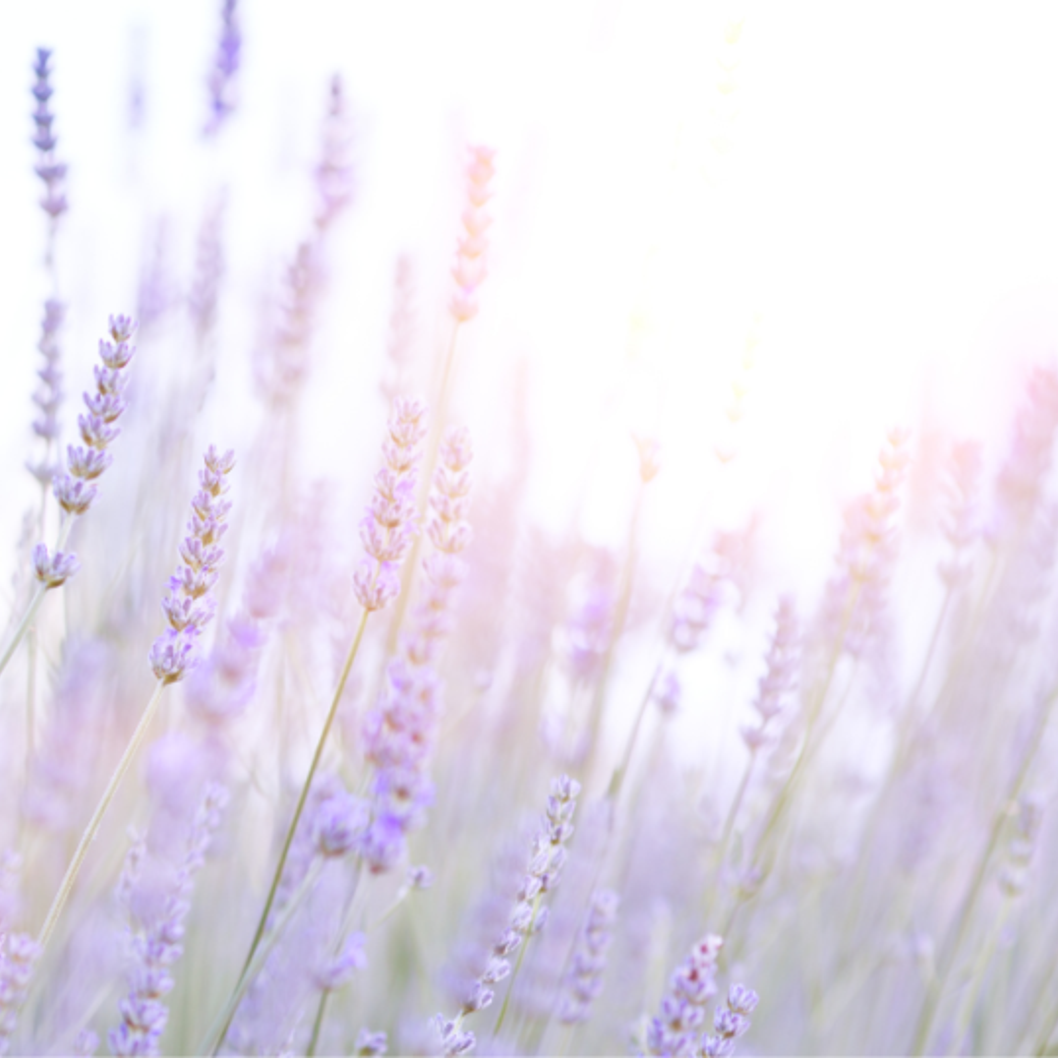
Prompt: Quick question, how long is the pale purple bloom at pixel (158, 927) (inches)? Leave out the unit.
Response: 3

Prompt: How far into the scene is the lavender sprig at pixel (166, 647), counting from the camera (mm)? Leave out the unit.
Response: 368

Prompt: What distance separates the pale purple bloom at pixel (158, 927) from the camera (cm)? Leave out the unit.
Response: 40

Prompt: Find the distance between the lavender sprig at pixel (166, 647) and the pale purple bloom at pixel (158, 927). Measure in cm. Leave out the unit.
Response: 8

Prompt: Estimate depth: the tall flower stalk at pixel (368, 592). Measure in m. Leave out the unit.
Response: 0.38

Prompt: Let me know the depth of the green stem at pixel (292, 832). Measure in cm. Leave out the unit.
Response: 35

